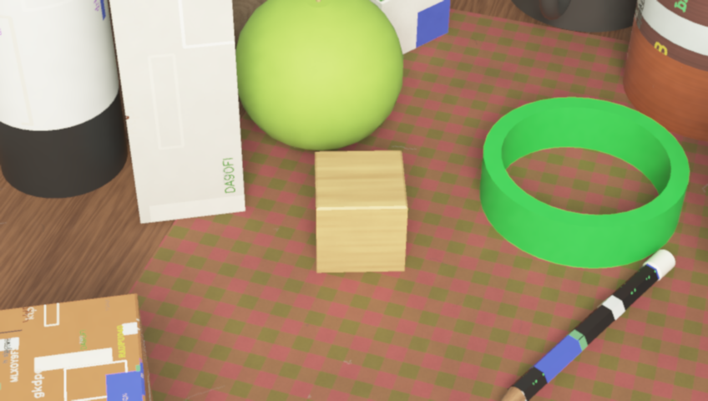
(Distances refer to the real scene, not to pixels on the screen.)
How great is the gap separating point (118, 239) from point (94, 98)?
63 millimetres

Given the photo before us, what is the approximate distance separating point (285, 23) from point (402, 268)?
0.12m

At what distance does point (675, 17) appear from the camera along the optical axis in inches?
22.65

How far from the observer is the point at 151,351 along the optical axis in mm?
499

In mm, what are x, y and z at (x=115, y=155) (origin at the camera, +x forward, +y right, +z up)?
(575, -111, 21)

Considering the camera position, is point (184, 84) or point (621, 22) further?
point (621, 22)

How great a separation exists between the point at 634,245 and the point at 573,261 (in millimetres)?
27

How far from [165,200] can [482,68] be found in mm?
194

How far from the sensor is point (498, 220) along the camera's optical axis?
55.0 centimetres

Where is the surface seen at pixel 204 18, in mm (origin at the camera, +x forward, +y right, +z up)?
(491, -60, 72)

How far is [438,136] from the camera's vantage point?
0.60 metres

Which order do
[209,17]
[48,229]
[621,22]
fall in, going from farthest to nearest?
1. [621,22]
2. [48,229]
3. [209,17]

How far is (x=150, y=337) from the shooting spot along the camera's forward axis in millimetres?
504

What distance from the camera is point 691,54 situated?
57.9cm

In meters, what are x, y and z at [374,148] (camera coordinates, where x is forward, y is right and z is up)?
(0.598, 0.010, 0.025)

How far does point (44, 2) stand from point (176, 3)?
59mm

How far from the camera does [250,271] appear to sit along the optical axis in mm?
534

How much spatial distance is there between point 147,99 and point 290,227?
9.0 cm

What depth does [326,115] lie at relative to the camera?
55.3 centimetres

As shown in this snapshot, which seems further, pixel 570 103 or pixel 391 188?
pixel 570 103

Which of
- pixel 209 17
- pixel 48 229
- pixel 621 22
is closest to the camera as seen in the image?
pixel 209 17

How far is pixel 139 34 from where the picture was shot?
0.49 meters

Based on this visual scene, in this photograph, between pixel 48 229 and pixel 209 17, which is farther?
pixel 48 229
